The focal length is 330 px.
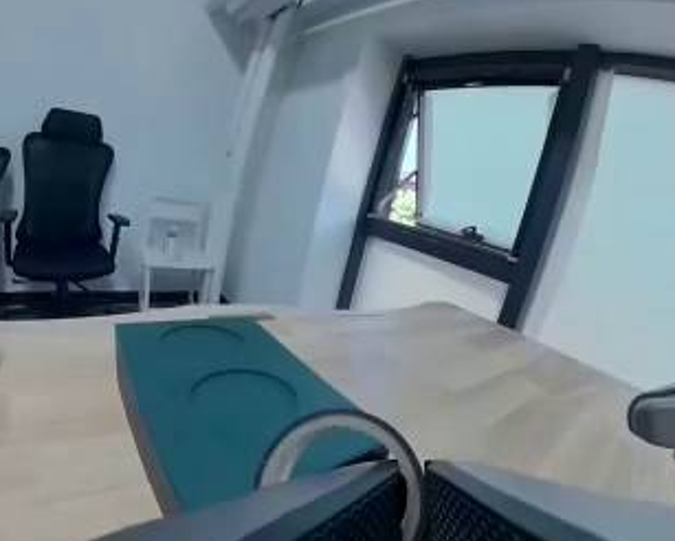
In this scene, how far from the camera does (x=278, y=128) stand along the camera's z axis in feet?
6.685

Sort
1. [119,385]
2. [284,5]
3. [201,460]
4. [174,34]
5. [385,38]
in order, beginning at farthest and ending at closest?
[174,34] > [284,5] > [385,38] > [119,385] > [201,460]

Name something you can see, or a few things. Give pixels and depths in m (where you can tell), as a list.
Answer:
- box [212, 394]: 0.242 m
- thin silver ring [346, 445]

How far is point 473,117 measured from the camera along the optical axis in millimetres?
1465

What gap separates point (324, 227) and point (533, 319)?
41.53 inches

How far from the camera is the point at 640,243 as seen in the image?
81.1 centimetres

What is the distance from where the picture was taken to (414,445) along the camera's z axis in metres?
0.315

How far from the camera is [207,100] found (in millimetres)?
2120

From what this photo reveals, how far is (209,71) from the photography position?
6.756ft

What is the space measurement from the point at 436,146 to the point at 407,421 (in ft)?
5.424

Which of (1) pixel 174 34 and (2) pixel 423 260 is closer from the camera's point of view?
(2) pixel 423 260

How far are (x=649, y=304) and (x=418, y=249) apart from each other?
977mm

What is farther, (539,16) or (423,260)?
(423,260)

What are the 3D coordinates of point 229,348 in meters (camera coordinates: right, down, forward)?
(-0.105, 0.073, 0.319)

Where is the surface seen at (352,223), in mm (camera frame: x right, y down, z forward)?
(77, -250, 1758)

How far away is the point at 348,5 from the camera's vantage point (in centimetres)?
157.9

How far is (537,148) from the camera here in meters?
1.204

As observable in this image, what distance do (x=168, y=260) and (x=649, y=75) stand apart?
2409mm
